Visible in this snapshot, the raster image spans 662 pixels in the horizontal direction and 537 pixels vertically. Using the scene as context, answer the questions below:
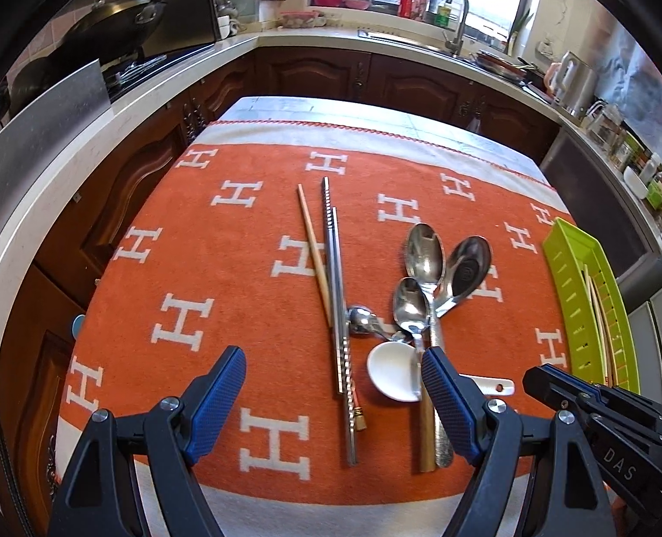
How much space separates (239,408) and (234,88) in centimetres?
74.9

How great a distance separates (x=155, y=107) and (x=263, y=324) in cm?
36.9

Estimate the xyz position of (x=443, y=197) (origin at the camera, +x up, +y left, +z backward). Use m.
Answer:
(0.088, -0.137, -0.300)

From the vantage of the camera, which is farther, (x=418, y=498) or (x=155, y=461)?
(x=418, y=498)

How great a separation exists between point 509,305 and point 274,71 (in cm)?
87.2

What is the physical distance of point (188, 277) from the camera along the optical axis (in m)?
0.205

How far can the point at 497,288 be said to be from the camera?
232mm

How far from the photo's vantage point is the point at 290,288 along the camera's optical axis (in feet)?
0.688

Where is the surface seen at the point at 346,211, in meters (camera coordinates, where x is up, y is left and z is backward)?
(0.058, -0.015, -0.265)

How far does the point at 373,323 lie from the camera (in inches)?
7.65

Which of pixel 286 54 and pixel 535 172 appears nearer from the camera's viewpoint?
pixel 535 172

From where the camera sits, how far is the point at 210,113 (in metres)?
0.495

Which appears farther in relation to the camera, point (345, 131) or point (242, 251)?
point (345, 131)

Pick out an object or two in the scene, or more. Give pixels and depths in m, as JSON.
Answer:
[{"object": "white ceramic spoon", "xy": [393, 377], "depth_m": 0.161}]

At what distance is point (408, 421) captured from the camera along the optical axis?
6.25 inches

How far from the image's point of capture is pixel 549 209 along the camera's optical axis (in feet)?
1.124

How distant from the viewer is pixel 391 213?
270 millimetres

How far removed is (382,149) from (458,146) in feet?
0.571
